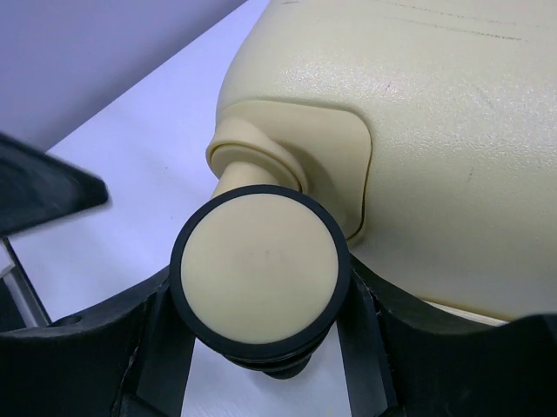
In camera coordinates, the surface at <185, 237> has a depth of 0.111 m.
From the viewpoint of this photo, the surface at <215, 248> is 0.108 m away.
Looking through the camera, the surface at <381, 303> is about 0.085 m away.
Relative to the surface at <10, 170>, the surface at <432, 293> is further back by 0.053 m.
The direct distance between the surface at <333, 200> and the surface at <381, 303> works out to 0.071 m.
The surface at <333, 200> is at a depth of 0.150 m.
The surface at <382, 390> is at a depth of 0.075 m.
